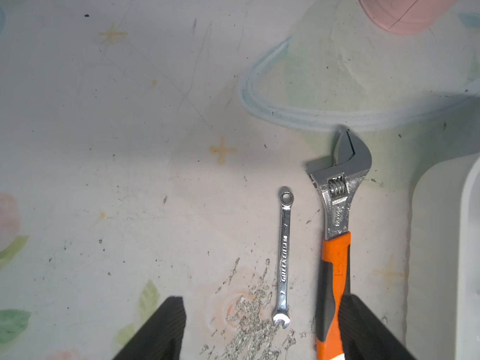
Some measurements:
depth reading for the small wrench @ x=281, y=317: 20.7 cm
fingers to the adjustable wrench @ x=337, y=180 forward along the gripper's axis: 11.6 cm
lateral and vertical end effector move to the small wrench @ x=281, y=317: Right by 1.7 cm; down by 12.0 cm
the adjustable wrench @ x=337, y=180 L/R of the jaws: Right
